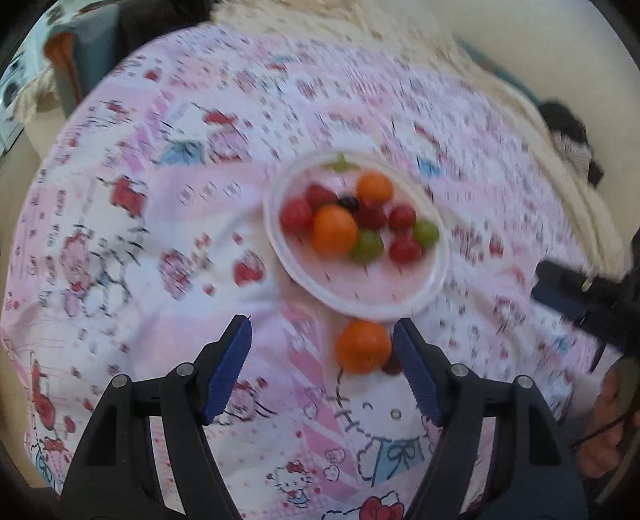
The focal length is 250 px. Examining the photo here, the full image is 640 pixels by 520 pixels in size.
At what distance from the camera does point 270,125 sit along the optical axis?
273mm

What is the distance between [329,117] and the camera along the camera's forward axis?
12.64 inches

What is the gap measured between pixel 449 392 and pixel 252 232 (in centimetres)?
19.1

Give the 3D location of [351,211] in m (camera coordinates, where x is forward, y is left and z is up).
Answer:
(0.241, -0.029, 0.045)

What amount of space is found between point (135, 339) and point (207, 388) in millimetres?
116

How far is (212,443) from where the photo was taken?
12.3 centimetres

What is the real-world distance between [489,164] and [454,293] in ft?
1.083

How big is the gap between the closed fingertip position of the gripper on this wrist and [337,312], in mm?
73

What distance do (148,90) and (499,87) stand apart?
112.0 centimetres

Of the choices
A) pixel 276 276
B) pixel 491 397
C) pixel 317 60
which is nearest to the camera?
pixel 491 397

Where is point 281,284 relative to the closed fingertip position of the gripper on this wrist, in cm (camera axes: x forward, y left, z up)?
(6.5, 3.2, 1.2)

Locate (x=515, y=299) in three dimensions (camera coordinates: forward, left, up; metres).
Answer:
(0.252, -0.259, -0.057)

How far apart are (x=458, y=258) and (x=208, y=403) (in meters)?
0.291

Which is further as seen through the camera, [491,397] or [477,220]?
[477,220]

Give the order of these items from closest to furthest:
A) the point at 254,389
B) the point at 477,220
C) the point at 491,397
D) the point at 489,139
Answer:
the point at 491,397
the point at 254,389
the point at 477,220
the point at 489,139

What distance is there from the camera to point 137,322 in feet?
0.453

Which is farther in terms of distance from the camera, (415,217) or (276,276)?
(415,217)

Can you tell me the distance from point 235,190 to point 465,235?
0.908ft

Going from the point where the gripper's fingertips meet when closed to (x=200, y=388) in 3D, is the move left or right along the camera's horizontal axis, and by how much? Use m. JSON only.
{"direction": "left", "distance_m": 0.039}

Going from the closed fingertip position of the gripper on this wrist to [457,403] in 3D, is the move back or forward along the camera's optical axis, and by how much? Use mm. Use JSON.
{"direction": "back", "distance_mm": 74}

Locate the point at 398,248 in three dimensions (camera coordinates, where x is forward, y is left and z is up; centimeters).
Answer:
(23.7, -7.7, 0.8)

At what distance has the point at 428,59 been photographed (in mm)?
737

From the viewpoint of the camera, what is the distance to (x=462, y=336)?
0.728 ft

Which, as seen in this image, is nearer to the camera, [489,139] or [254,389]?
[254,389]

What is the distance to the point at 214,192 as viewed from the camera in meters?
0.208

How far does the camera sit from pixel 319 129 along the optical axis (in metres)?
0.290

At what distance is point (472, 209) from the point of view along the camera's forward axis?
0.979 ft
